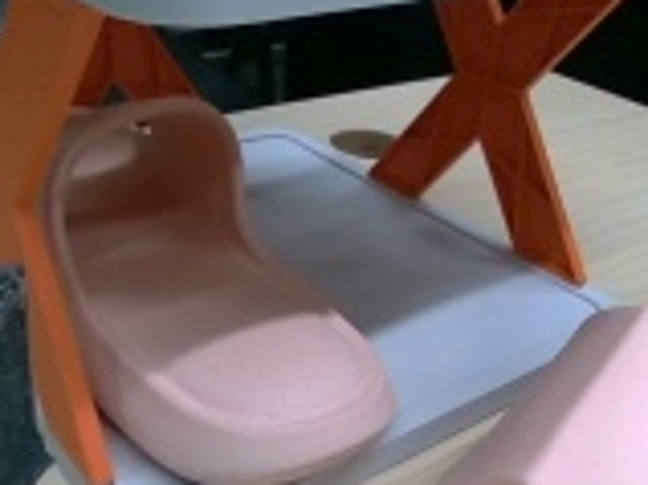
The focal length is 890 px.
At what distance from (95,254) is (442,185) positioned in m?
0.24

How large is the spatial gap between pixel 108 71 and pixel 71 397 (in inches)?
9.54

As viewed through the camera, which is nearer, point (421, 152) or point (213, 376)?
point (213, 376)

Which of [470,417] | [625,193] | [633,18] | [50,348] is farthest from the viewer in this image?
[633,18]

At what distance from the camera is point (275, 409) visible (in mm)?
270

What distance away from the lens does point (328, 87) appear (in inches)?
67.57

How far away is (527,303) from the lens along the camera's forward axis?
1.283 ft

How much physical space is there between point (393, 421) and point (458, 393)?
0.03 meters

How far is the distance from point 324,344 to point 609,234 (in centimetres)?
24.7

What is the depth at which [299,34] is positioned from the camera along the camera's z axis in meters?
1.69

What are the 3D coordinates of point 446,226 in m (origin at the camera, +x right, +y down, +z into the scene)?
(0.062, -0.008, 0.454)

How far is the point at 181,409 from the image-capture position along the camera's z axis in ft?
0.88

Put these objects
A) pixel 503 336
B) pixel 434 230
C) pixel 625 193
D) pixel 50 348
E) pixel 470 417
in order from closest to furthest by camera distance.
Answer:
1. pixel 50 348
2. pixel 470 417
3. pixel 503 336
4. pixel 434 230
5. pixel 625 193

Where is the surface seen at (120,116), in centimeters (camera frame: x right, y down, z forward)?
(-7.8, -4.8, 33.8)

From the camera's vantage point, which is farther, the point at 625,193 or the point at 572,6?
the point at 625,193

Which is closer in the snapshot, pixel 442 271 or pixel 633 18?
pixel 442 271

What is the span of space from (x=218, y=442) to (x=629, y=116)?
1.661ft

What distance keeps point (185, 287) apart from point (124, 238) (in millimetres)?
58

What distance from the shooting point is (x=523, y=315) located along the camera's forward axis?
0.38 m

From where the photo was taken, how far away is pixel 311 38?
5.548 feet

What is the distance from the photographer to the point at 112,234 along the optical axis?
37.3 cm

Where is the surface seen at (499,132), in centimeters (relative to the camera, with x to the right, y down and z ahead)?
(8.2, -5.1, 41.9)

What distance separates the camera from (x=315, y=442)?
0.27m
